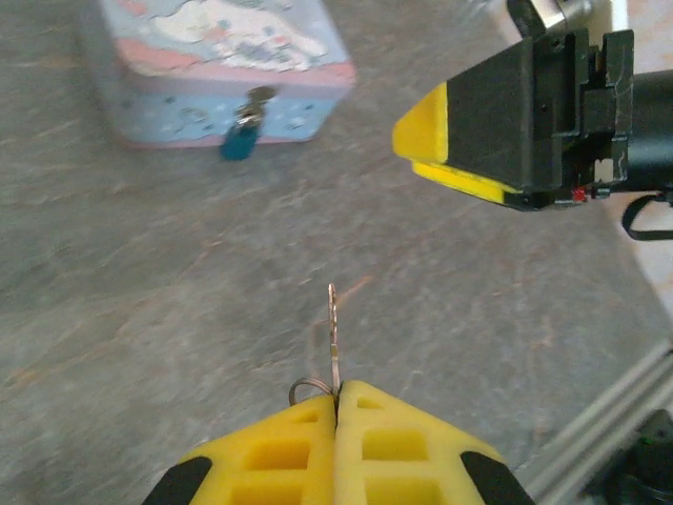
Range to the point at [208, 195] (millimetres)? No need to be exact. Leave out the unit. 301
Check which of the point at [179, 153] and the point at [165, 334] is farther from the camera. point at [179, 153]
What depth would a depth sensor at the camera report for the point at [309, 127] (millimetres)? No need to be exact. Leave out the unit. 353
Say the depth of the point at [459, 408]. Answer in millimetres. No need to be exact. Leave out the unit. 338
